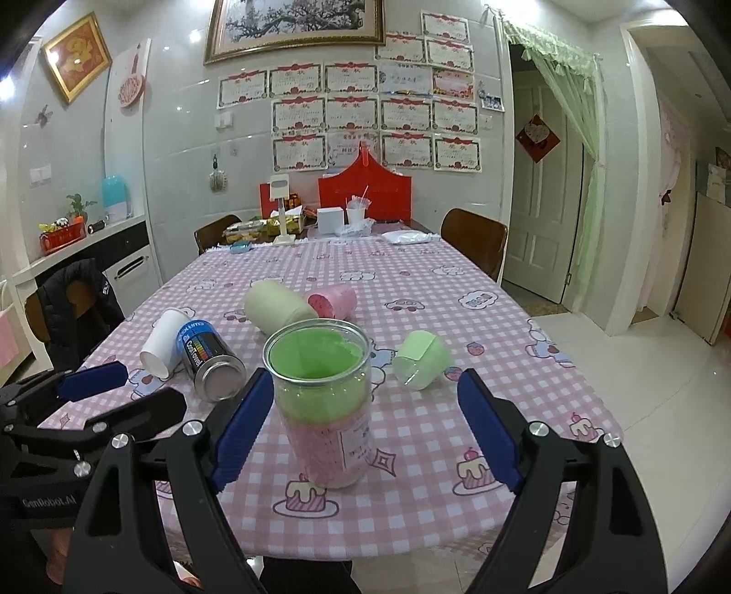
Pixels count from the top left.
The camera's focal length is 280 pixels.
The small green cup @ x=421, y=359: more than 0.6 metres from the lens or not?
No
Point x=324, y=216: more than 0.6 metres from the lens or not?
Yes
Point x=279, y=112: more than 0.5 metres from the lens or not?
Yes
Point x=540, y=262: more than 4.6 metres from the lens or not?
No
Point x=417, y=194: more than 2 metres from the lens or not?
No
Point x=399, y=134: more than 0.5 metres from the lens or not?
Yes
